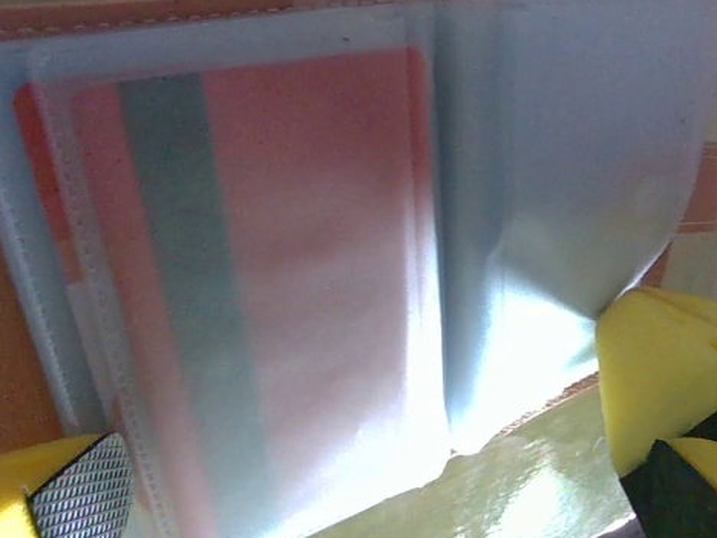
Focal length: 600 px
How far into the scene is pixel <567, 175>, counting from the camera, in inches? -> I'd estimate 4.7 inches.
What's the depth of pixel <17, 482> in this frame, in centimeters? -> Maybe 7.6 centimeters.
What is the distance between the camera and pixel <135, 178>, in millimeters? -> The camera is 84 millimeters from pixel <135, 178>.
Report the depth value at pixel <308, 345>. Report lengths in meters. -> Looks like 0.106 meters.
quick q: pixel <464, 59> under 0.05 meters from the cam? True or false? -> false
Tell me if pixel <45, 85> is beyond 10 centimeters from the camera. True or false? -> false
